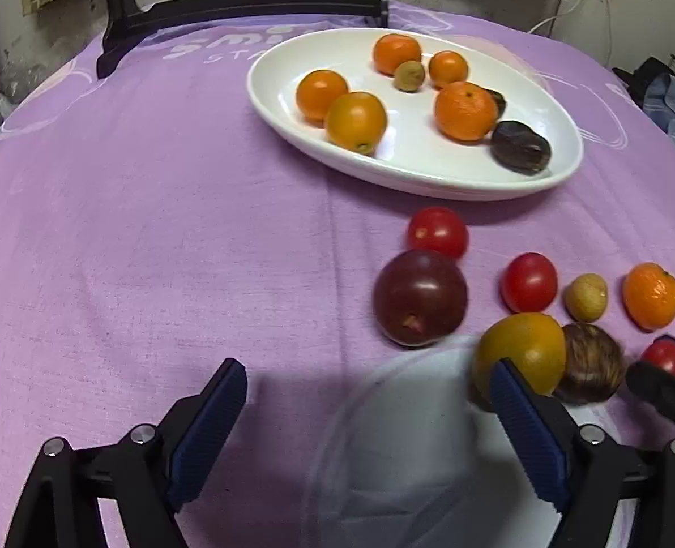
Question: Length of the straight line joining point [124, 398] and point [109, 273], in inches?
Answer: 2.6 in

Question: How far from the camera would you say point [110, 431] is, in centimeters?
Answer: 11.3 cm

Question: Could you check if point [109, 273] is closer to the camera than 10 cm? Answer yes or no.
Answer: No

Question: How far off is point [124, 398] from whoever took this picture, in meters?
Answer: 0.121 m

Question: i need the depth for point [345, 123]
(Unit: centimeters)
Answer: 17.8 cm

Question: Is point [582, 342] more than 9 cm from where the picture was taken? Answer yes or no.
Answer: Yes

